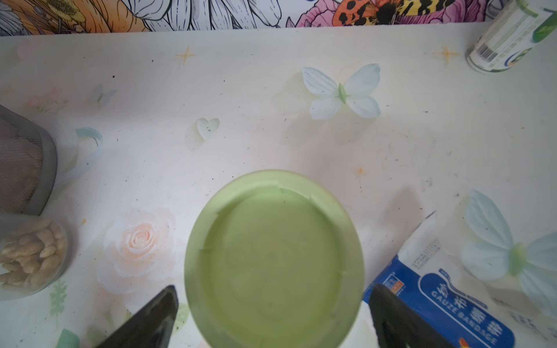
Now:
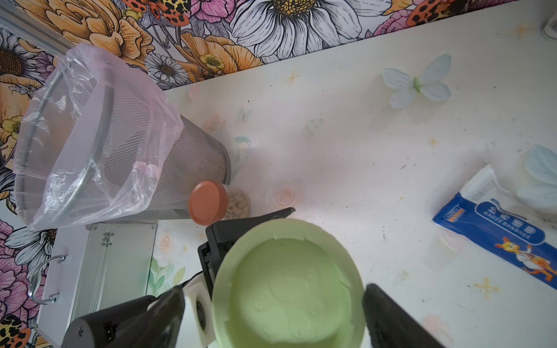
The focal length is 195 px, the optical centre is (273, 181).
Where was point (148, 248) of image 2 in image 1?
out of view
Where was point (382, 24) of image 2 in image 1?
[306, 14]
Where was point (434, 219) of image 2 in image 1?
[364, 296]
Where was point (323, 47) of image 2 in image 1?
[233, 27]
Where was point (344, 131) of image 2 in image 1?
[247, 141]
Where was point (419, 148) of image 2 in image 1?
[343, 178]
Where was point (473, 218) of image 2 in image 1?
[416, 300]
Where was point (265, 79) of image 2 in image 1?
[146, 50]
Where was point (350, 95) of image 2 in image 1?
[260, 93]
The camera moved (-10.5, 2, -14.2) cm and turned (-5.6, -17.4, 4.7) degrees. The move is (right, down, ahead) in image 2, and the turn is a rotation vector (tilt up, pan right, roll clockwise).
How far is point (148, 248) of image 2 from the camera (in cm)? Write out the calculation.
In image 1: out of view, so can't triangulate
Depth by eye ~ 54.3 cm
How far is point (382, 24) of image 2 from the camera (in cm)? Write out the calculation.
In image 1: (306, 14)
Lens distortion: small, but non-square pixels can throw off triangulation
Depth by eye ~ 39.3 cm
